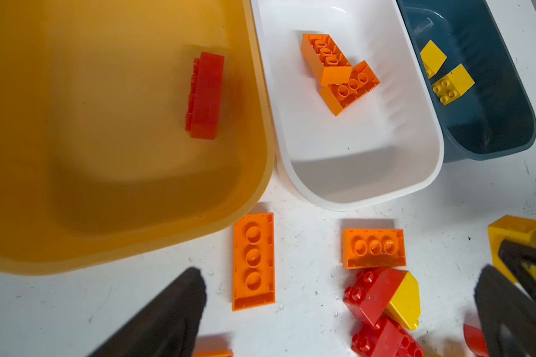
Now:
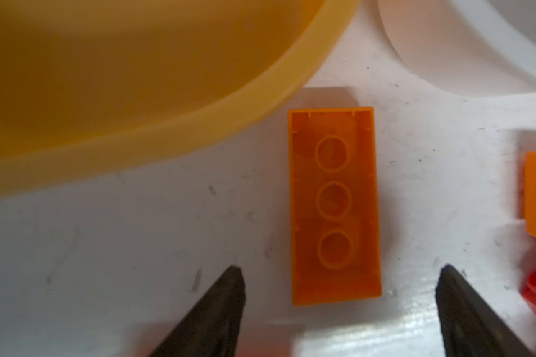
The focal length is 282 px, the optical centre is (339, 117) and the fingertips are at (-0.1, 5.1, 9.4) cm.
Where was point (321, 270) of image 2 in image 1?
[246, 293]
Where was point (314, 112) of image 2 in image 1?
[246, 216]
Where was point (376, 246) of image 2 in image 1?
[273, 279]
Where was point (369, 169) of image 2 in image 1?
[271, 241]
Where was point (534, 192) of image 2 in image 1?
[345, 248]
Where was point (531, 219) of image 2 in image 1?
[344, 261]
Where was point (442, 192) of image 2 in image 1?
[306, 252]
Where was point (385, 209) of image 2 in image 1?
[278, 262]
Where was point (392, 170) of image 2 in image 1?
[282, 243]
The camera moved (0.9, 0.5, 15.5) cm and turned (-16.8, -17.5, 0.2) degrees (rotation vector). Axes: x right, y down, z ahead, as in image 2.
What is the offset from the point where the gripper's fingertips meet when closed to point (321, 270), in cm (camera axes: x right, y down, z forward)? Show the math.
In image 1: (246, 293)
Lens distortion: small, but non-square pixels can throw off triangulation
Depth by eye ≈ 10.1 cm
Right of the camera ≈ -0.6 cm
Down from the camera ≈ 5.1 cm
From the fingertips = (right, down, depth) - fingertips = (-0.6, 5.1, 10.1) - (-0.1, 5.1, 9.4) = (-0.5, 0.0, 0.7) cm
Between the fingers? maybe
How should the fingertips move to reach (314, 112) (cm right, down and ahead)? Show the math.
In image 1: (246, 216)
Lens distortion: small
With the camera's turn undone = (246, 216) rotated by (16.8, 17.5, -0.2) degrees = (338, 127)
Parallax in x = 338 - 314 = 24 px
Pixels from centre = 338 - 339 = -1 px
Depth = (focal length · move right - pixels from centre · move ahead) / parallax = (282 · 0.9 - (-1) · 15.5) / 24 = (253.8 - (-15.5)) / 24 = 269.3 / 24 = 11.2 cm
Right of the camera = (x - centre x) · depth / focal length = (314 - 339) · 11.2 / 282 = -1.0 cm
Down from the camera = (y - centre y) · depth / focal length = (112 - 117) · 11.2 / 282 = -0.2 cm
From the fingertips = (right, down, depth) - fingertips = (-1.0, -0.2, 11.2) - (-0.1, 5.1, 9.4) = (-0.9, -5.3, 1.8) cm
Between the fingers? no
